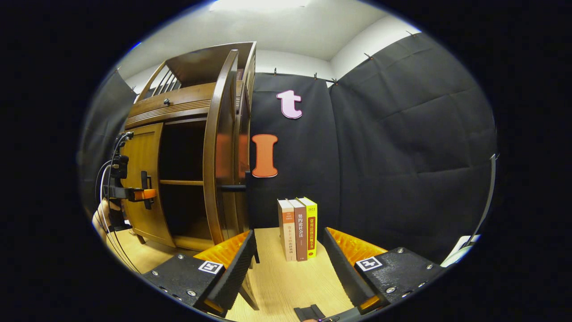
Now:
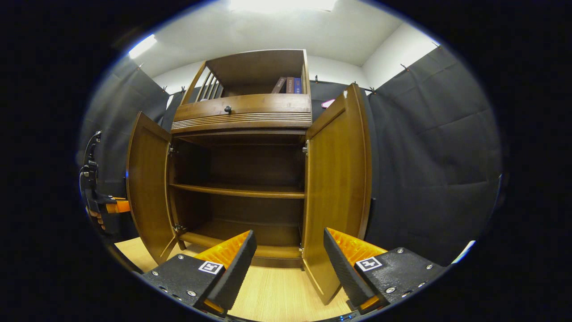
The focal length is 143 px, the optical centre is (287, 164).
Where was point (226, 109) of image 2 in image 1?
[165, 101]
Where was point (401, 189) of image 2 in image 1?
[363, 180]
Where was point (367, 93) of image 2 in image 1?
[329, 84]
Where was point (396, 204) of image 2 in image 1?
[359, 195]
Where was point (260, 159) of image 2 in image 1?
hidden
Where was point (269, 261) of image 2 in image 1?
hidden
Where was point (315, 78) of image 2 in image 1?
[274, 70]
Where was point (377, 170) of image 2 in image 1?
[337, 160]
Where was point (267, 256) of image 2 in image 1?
hidden
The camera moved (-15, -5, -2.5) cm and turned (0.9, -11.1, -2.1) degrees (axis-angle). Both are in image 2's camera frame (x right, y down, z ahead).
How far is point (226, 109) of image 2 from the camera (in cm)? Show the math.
Match in image 1: (165, 101)
Lens distortion: too large to triangulate
Depth ≈ 43.8 cm
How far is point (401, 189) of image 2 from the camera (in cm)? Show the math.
Match in image 1: (363, 180)
Lens distortion: too large to triangulate
Depth ≈ 78.7 cm
